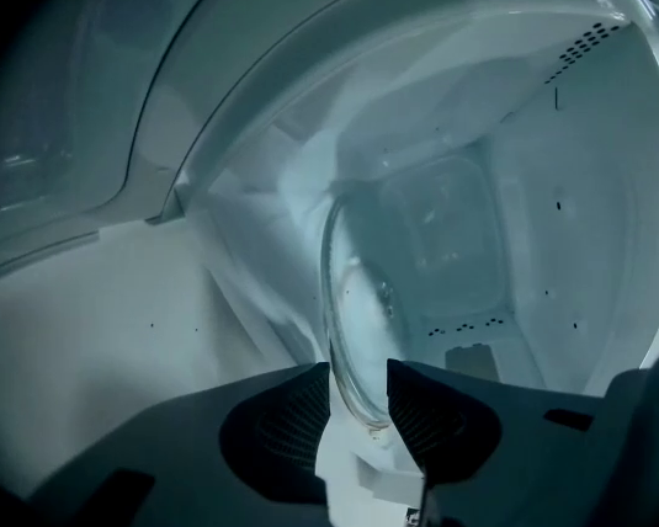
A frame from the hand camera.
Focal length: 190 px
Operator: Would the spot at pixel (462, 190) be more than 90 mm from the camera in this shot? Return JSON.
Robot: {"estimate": true}
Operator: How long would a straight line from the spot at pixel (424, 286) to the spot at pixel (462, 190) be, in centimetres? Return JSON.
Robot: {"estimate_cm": 16.1}
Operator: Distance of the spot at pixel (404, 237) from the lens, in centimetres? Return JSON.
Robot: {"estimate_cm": 26.5}
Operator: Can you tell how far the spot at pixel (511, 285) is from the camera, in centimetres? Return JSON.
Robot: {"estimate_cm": 20.2}
